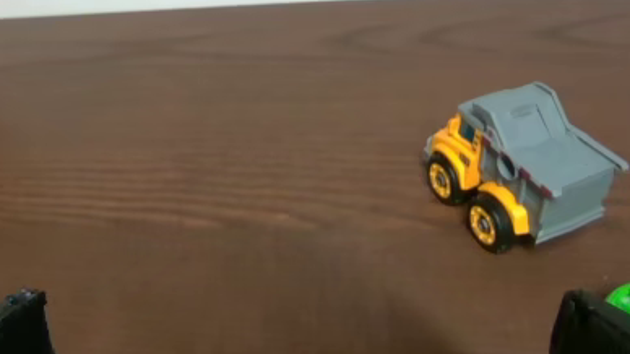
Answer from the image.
The truck at column 520, row 164 sits 26.5 centimetres from the camera.
The arm's lateral step to align the jaws with the truck at column 520, row 164 is 11.5 centimetres right.
